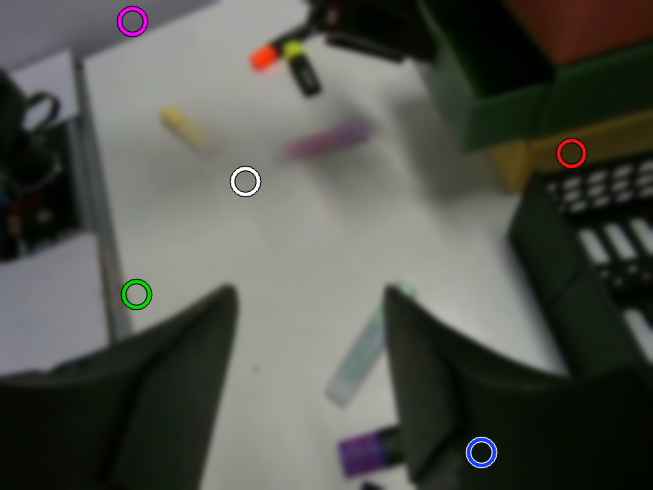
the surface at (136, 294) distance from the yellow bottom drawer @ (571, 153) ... 45.2 centimeters
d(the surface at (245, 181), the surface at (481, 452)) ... 44.8 centimeters
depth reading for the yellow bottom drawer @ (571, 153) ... 36.0 centimeters
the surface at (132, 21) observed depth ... 69.7 centimeters
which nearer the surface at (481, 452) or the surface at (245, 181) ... The surface at (481, 452)
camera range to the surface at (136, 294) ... 42.5 centimeters
